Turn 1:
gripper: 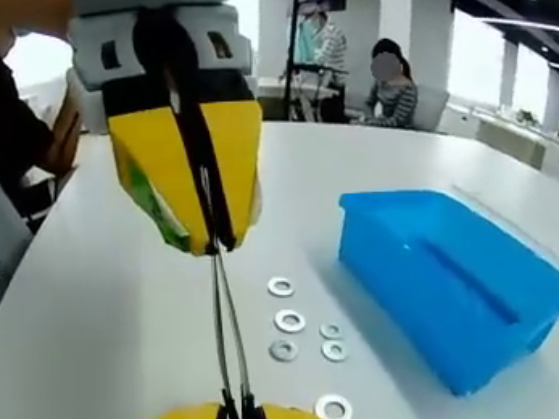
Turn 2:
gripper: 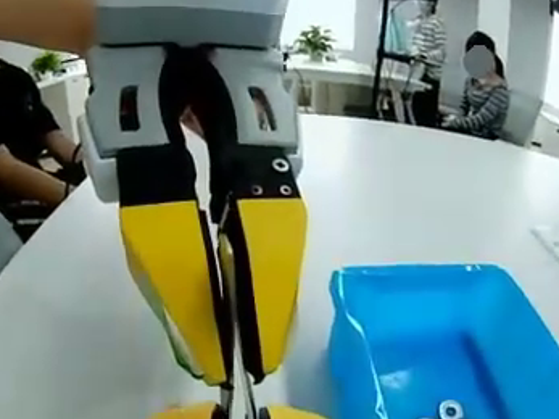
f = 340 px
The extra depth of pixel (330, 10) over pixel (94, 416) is 364.3 cm.
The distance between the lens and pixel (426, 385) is 16.3 cm.
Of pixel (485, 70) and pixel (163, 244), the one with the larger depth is pixel (485, 70).
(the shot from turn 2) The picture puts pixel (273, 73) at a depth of 13.6 cm.
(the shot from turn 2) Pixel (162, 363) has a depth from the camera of 17.1 cm.
